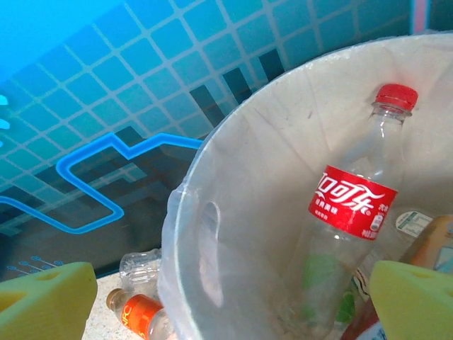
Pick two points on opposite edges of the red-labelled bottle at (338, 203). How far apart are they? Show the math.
Real size ≈ 5.7 cm
Endpoints: (315, 193), (381, 223)
Size in pixels = √((381 - 315)² + (223 - 193)²) = 72 px
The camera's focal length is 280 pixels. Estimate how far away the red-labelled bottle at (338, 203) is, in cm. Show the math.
Distance from the camera = focal length × real size / size in pixels = 280 × 5.7 / 72 = 22.2 cm
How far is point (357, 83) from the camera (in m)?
0.246
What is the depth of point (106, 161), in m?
0.384
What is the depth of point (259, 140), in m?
0.271
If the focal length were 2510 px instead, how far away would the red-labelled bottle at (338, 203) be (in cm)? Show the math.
Distance from the camera = focal length × real size / size in pixels = 2510 × 5.7 / 72 = 198.7 cm
